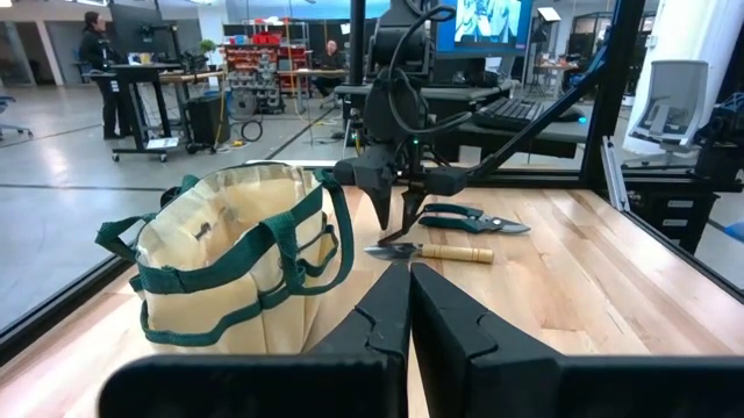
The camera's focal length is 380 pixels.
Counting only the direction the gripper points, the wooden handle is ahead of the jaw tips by 358mm.
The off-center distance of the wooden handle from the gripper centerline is 68mm to the right.
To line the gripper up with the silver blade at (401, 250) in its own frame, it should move 25mm to the right and 172mm down.
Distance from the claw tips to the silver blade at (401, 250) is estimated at 414mm.
